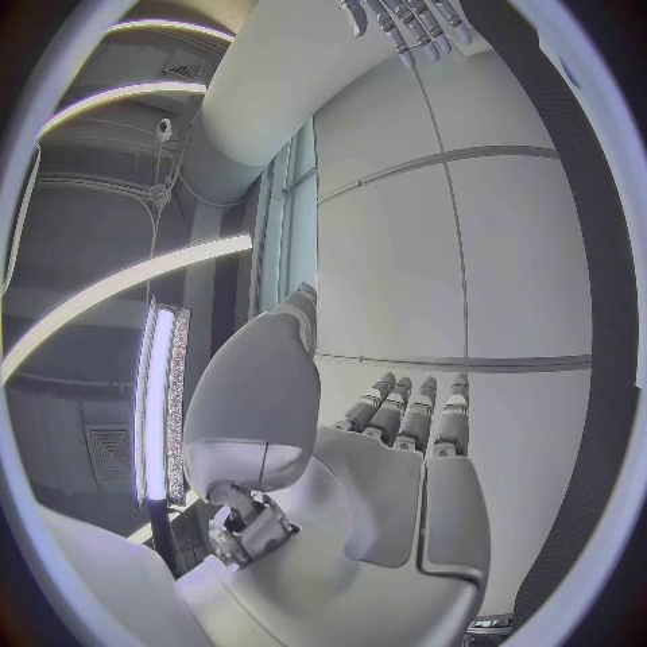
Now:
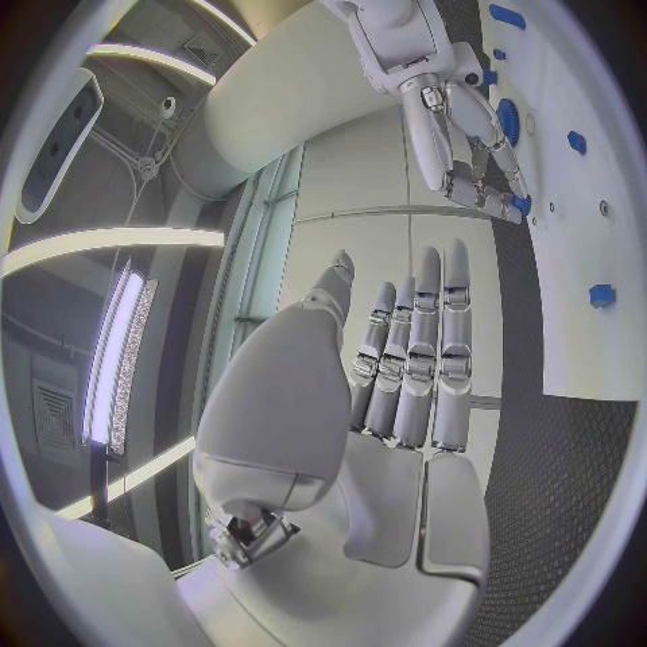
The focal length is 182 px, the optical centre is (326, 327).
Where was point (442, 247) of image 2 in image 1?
[492, 193]
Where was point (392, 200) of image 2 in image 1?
[423, 151]
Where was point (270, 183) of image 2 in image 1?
[285, 170]
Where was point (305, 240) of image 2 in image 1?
[335, 217]
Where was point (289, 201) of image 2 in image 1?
[308, 182]
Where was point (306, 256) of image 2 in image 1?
[340, 234]
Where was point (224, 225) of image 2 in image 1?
[248, 226]
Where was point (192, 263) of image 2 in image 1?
[223, 272]
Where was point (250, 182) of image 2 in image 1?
[264, 175]
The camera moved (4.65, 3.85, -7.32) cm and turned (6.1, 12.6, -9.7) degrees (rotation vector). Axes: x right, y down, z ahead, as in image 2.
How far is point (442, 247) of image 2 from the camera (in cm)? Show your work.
Match in image 1: (492, 193)
Lens distortion: too large to triangulate
Depth ~ 83.6 cm
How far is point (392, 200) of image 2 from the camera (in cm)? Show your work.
Match in image 1: (423, 151)
Lens distortion: too large to triangulate
Depth ~ 100.0 cm
